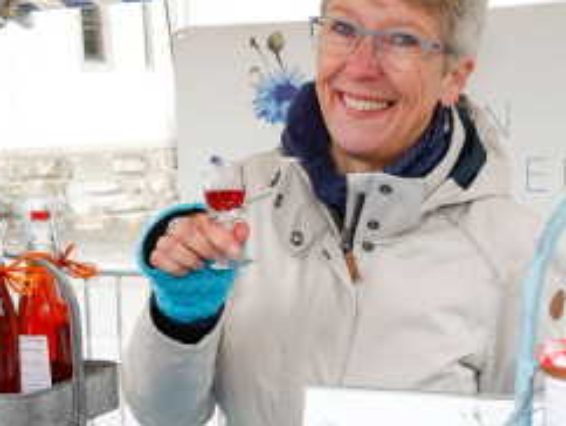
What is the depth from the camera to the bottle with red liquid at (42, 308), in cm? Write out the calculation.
Opposite edges: (37, 201), (45, 388)
Actual size parallel to the image plane ≈ 28.3 cm
Size in pixels = √((45 - 37)² + (388 - 201)²) = 187 px
Focal length ≈ 1060 px
Distance = focal length × actual size / size in pixels = 1060 × 28.3 / 187 = 160.4 cm
